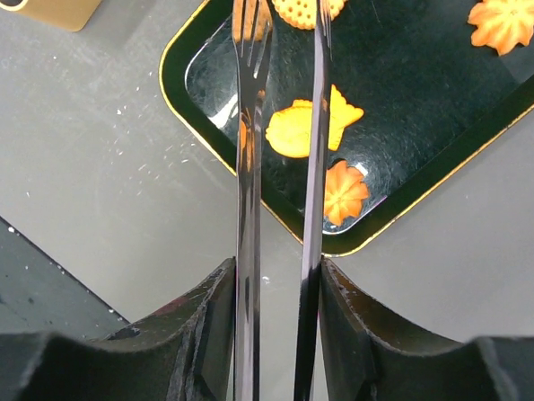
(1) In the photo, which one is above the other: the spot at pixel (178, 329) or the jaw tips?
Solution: The jaw tips.
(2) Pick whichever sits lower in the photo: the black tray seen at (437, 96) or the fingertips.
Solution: The fingertips.
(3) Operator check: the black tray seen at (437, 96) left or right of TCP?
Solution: Right.
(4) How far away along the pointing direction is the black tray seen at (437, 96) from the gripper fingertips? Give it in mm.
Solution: 131 mm.
